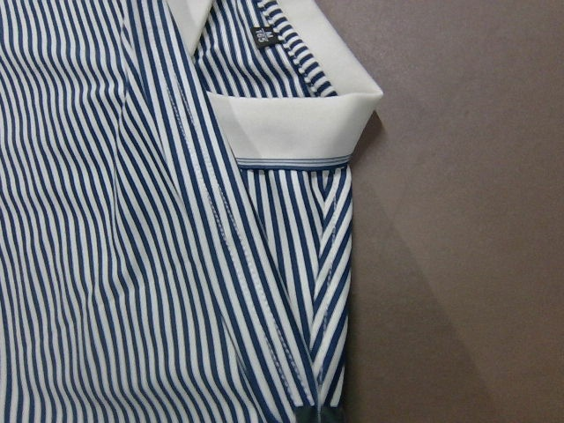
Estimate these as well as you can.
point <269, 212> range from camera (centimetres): 25.4
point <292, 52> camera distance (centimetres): 25.8
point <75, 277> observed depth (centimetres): 29.3
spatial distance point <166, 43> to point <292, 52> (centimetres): 8.8
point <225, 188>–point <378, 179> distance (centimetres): 9.3
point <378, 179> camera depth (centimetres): 24.2
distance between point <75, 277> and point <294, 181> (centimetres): 17.5
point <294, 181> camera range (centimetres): 25.3
